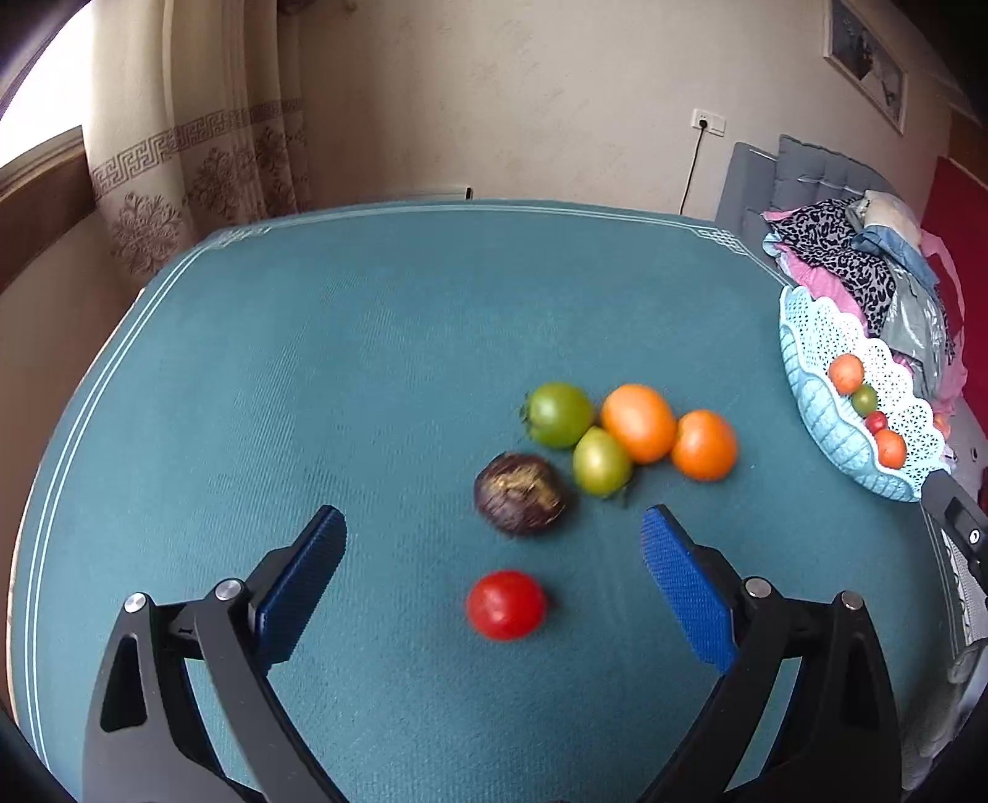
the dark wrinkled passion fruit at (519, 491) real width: 4 cm
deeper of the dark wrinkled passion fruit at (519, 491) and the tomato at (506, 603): the dark wrinkled passion fruit
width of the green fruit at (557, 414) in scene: 3 cm
